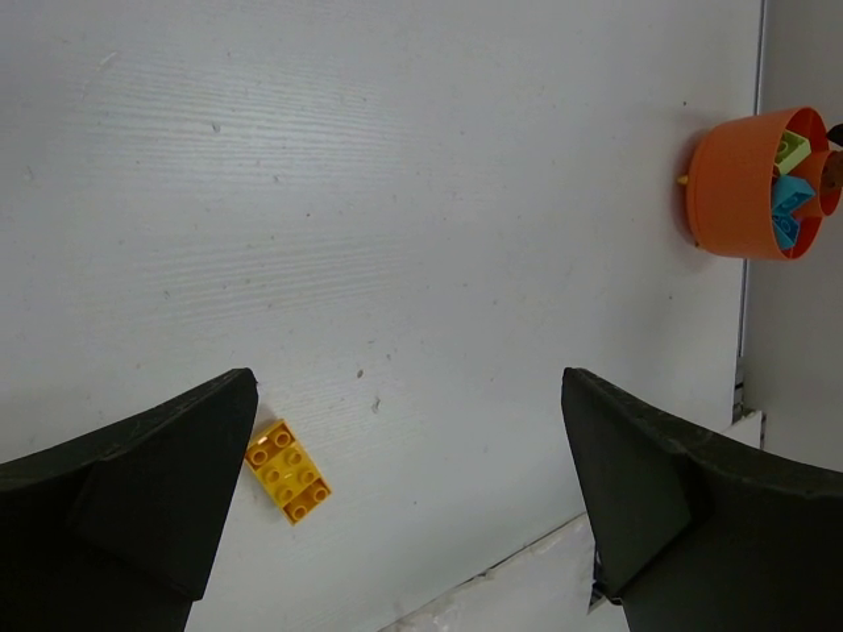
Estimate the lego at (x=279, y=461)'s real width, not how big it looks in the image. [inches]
1.2 in
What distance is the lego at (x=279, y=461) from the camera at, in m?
0.307 m
